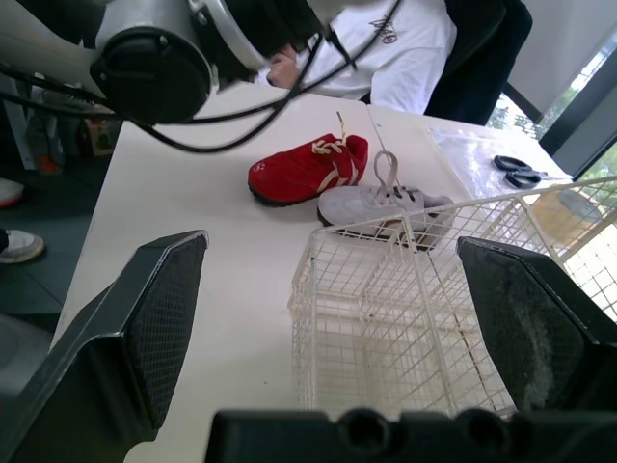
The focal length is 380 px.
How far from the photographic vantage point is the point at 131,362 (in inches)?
2.38

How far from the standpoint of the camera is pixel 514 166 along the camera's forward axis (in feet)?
2.020

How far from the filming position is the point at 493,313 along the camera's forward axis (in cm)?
8.5

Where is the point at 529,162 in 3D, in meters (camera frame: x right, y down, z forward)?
(0.378, -0.121, 0.652)

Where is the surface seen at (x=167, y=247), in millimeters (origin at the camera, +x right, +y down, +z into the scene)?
(-30, 3, 79)

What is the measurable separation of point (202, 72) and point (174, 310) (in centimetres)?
18.9

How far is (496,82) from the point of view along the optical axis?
2.773 ft

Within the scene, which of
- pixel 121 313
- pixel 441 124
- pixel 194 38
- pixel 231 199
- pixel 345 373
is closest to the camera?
pixel 121 313

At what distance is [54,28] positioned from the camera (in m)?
0.224

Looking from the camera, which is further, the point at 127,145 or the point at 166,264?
the point at 127,145

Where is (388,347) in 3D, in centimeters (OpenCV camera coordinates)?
(6.7, 10.2, 33.2)

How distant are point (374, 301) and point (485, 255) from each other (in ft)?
0.910

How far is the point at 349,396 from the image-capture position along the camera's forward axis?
29.6cm

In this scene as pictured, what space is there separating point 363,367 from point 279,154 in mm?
246

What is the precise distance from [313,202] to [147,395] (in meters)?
0.392

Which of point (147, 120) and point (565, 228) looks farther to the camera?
point (565, 228)

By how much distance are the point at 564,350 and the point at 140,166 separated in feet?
1.437

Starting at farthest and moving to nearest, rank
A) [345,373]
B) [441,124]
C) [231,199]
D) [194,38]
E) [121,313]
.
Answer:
[441,124]
[231,199]
[345,373]
[194,38]
[121,313]

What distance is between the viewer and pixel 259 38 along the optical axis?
227 millimetres

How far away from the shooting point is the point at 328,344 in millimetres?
323

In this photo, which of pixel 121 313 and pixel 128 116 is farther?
pixel 128 116

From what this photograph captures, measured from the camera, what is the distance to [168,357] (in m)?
0.073

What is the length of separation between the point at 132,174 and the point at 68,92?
186 millimetres
